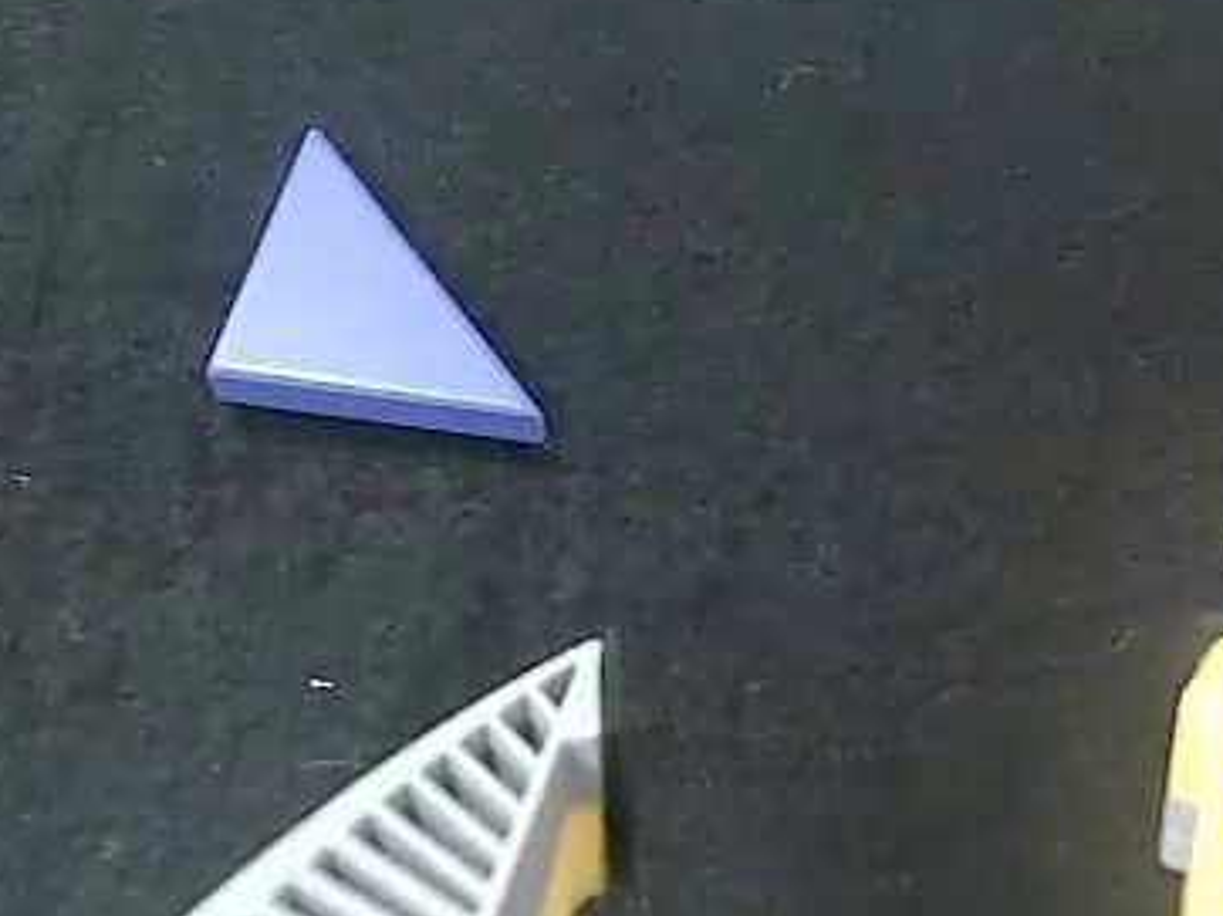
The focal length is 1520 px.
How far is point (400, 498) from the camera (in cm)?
20.2
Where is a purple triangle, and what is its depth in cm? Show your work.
Position in the image: (359, 316)
Edges: (273, 408), (437, 278)
Span in pixels = √((437 − 273)² + (408 − 278)²) = 209 px
Physical span ≈ 2.8 cm
Distance from the camera = focal length × physical span / span in pixels = 1520 × 2.8 / 209 = 20.4 cm
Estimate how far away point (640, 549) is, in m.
0.196
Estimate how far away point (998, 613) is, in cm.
19.0
